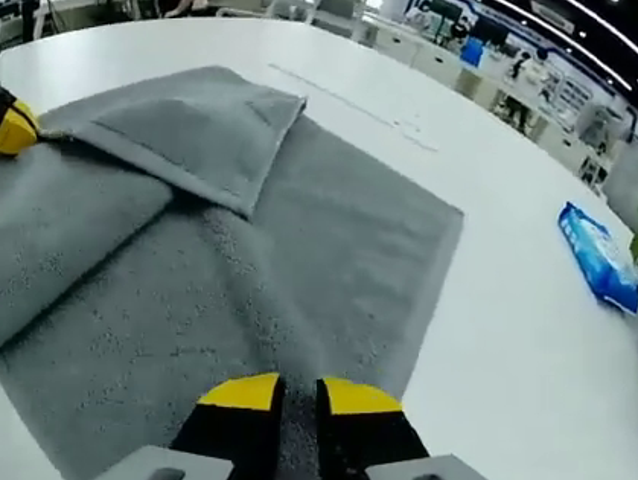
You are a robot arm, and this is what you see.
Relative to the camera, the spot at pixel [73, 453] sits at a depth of 77 millimetres.
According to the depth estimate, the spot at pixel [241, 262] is 161 millimetres from the camera.
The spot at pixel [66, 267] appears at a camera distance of 109 millimetres.
